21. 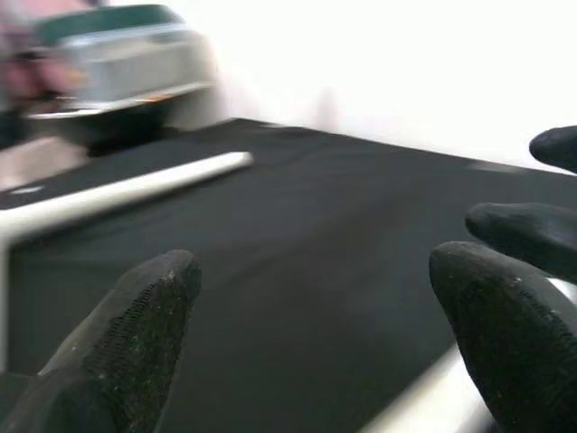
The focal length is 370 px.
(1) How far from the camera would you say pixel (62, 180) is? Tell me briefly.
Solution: Looks like 73.2 cm.
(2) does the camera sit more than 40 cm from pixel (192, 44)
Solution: Yes.
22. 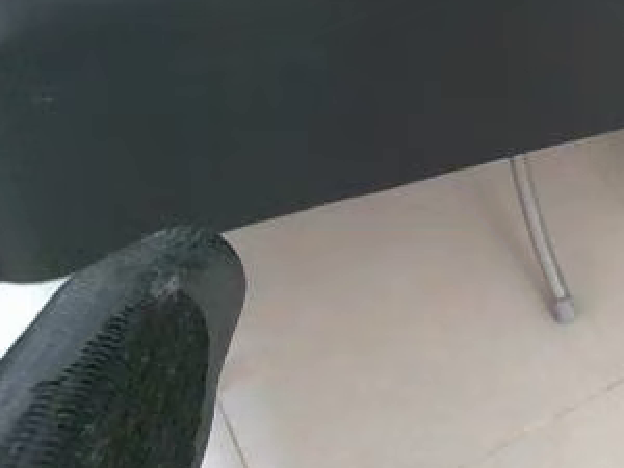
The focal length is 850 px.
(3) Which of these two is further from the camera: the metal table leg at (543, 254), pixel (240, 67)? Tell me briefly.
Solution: The metal table leg at (543, 254) is the more distant one.
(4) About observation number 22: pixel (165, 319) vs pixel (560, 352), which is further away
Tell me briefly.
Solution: Pixel (560, 352), it's more distant.
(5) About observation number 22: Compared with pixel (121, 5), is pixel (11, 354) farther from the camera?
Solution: No.
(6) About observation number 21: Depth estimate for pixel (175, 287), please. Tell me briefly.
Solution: That's 8.3 cm.
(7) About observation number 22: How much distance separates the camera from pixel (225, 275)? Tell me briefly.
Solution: Approximately 9.8 cm.
